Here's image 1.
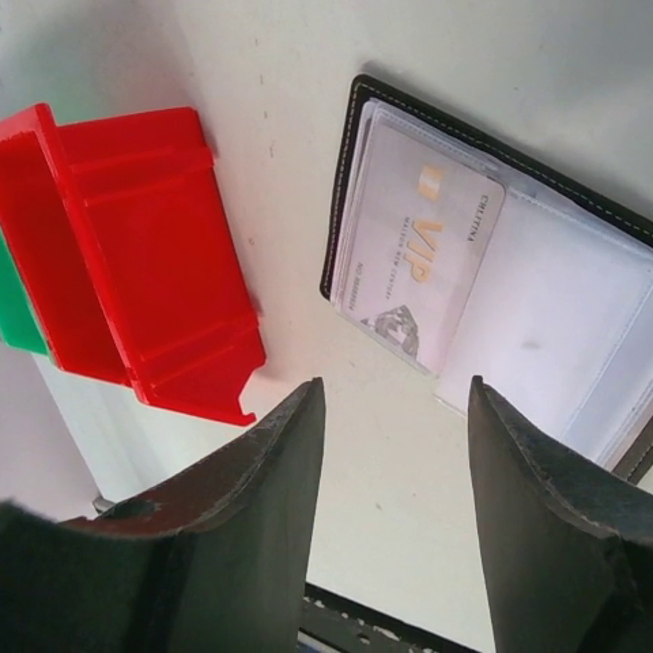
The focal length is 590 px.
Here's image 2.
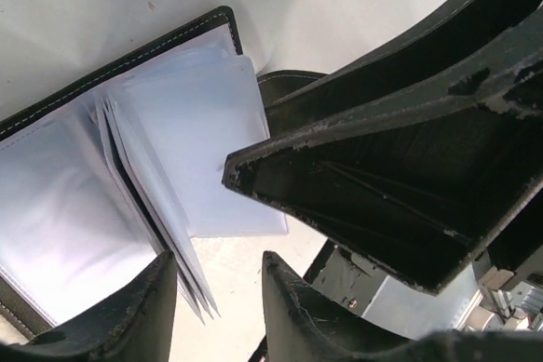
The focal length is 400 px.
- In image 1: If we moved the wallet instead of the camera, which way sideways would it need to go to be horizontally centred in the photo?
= left
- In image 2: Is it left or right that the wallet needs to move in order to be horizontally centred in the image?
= right
